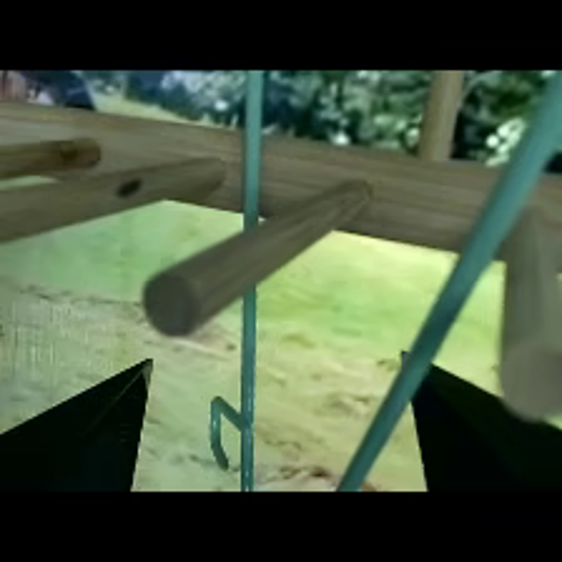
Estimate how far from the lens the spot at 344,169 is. About 0.157 m.
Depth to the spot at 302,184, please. About 0.162 m.
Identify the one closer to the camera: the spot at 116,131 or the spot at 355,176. The spot at 355,176.
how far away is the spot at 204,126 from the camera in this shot About 0.169 m.
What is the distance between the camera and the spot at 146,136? About 0.177 m.
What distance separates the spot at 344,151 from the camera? About 0.155 m.
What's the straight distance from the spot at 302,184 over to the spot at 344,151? About 0.014 m.
